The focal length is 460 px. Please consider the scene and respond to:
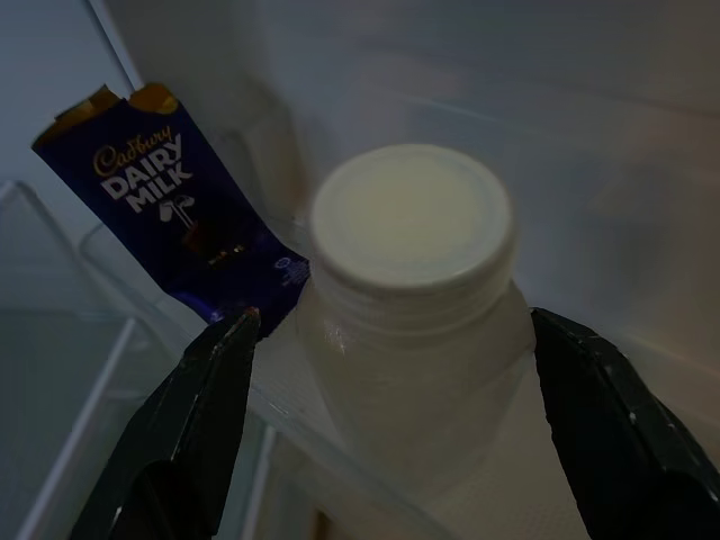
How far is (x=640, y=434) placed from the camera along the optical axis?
6.9 centimetres

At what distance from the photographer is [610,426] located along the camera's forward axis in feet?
0.246

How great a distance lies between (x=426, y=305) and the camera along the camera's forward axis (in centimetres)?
8.0

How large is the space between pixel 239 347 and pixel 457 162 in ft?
0.188

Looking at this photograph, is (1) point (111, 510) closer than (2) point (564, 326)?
Yes

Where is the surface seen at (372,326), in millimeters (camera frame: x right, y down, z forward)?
(2, 11, 84)

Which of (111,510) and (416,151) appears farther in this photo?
(416,151)

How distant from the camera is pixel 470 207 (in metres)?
0.086

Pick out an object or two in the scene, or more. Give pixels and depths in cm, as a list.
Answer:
- white milk bottle (411,293): 7.9 cm
- purple Cadbury Dairy Milk bar (170,214): 16.5 cm

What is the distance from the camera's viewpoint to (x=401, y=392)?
0.327ft

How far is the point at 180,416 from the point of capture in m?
0.070

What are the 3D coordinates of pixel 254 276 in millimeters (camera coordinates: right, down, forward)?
(-43, 3, 182)

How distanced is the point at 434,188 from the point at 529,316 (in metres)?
0.050

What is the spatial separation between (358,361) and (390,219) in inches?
1.22

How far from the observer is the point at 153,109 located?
0.152 metres

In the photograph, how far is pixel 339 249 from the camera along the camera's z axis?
0.084m

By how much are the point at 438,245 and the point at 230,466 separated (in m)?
0.055
